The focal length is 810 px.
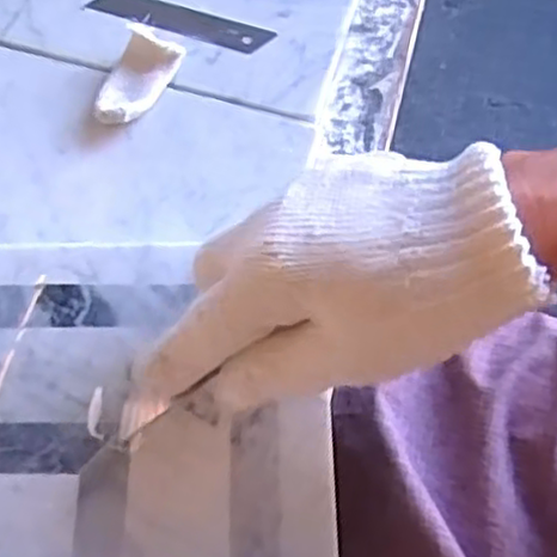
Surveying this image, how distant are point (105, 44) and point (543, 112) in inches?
40.07

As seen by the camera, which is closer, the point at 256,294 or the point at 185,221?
the point at 256,294

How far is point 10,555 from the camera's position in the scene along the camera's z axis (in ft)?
1.03

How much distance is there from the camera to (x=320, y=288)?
27.3 centimetres

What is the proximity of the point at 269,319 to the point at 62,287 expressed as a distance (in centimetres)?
11.5

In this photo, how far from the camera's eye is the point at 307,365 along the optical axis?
294 mm

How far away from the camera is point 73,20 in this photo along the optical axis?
42.7cm

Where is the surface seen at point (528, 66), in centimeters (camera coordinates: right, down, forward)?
(42.5, -36.2, 137.3)

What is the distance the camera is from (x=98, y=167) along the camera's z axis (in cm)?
39.4

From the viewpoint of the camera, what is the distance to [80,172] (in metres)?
0.39

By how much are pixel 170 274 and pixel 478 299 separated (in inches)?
5.77

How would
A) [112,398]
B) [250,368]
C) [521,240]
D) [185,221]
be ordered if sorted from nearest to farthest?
[521,240], [250,368], [112,398], [185,221]

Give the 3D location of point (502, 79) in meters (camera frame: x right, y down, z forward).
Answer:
(0.373, -0.332, 1.345)

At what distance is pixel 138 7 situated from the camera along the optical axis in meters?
0.43

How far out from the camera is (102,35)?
42.4 cm

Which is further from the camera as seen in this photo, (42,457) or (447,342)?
(42,457)

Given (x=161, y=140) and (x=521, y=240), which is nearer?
(x=521, y=240)

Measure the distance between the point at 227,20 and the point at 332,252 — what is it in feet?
0.69

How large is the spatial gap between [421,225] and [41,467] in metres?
0.18

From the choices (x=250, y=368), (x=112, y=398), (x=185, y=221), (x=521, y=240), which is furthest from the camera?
(x=185, y=221)

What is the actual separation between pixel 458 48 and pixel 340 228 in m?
1.19

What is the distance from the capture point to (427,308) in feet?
0.88

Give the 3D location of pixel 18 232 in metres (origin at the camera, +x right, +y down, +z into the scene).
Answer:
(-0.125, -0.022, 0.379)
